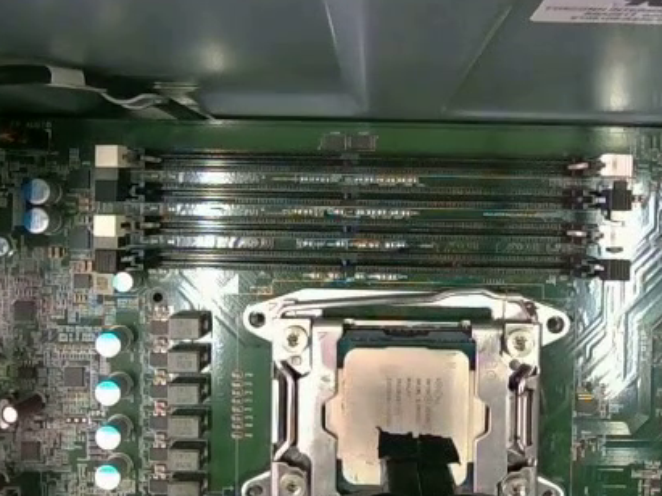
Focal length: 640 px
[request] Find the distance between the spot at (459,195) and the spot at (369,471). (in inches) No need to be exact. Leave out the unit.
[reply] 4
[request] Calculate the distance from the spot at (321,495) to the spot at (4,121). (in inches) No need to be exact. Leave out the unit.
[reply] 6
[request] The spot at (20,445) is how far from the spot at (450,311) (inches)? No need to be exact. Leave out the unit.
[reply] 6
